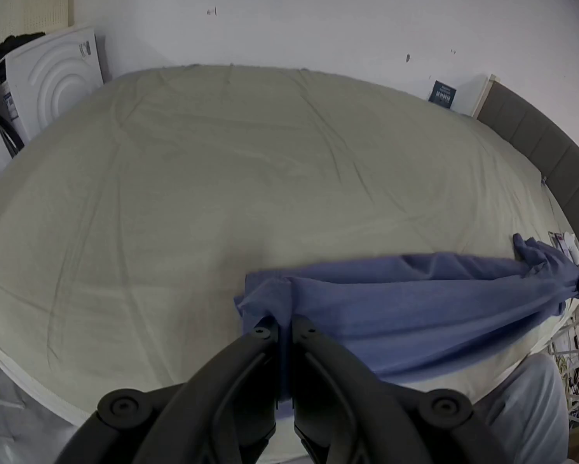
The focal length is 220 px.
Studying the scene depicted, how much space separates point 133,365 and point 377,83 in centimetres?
130.9

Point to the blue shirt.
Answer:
(415,299)

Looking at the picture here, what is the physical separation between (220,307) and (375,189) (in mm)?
256

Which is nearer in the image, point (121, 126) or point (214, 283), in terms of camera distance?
point (214, 283)

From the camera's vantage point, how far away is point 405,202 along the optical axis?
0.972ft

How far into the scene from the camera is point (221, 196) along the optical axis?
0.258 metres

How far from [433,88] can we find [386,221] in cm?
122.4

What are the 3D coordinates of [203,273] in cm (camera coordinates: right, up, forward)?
(-8.2, -4.0, 19.7)

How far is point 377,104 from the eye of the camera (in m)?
0.579

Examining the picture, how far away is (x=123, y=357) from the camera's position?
0.135 m

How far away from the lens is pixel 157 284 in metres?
0.182

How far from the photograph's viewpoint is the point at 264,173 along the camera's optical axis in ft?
0.961

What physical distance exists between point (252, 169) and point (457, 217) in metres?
0.336

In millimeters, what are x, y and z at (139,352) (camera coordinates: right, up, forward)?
(-126, -104, 142)

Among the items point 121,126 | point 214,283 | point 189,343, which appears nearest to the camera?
point 189,343

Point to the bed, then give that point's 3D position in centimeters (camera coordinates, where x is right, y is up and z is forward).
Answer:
[191,184], at (-12.7, 6.1, 26.4)

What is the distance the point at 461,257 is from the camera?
9.46 inches

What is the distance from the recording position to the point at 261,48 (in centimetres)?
77.5
